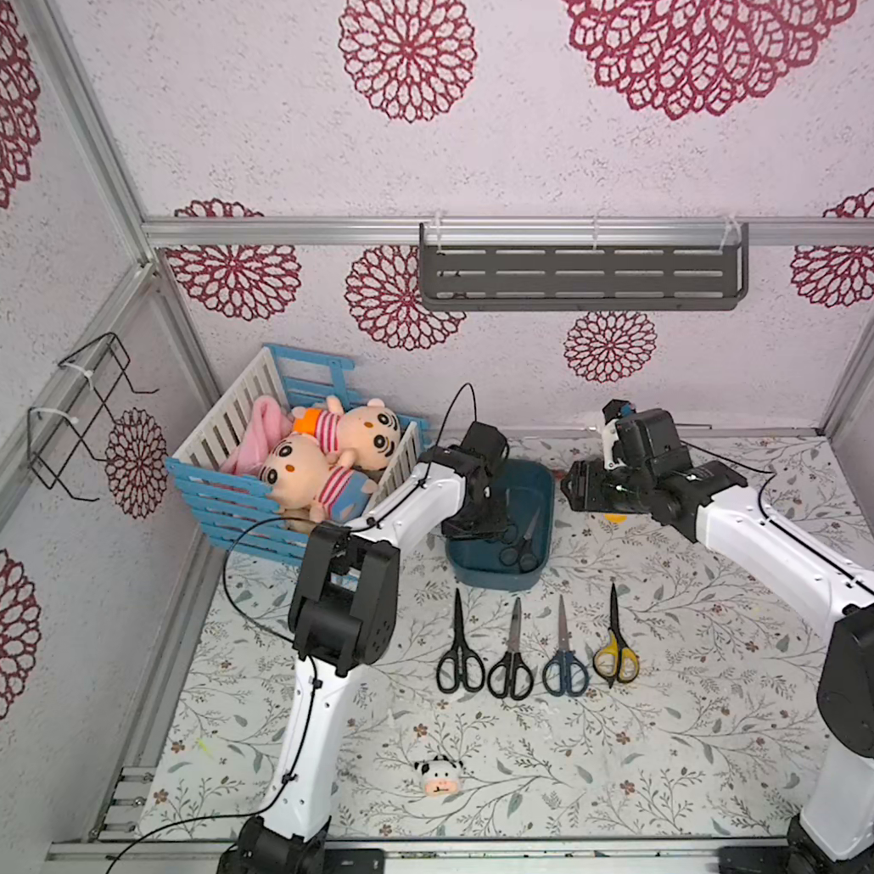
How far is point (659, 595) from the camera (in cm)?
101.8
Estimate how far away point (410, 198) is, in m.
0.937
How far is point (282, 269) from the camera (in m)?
1.020
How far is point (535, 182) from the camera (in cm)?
92.7
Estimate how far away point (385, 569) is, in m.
0.602
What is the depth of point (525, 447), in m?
1.225
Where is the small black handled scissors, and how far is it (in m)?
(527, 561), 1.048 m
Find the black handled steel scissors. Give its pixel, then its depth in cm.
(512, 675), 92.3 cm
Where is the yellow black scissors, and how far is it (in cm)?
(614, 660), 93.5 cm
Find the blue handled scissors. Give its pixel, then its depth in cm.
(566, 671), 92.8 cm
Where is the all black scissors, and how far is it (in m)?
(460, 666), 0.930 m
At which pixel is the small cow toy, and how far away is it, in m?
(441, 775), 0.815 m
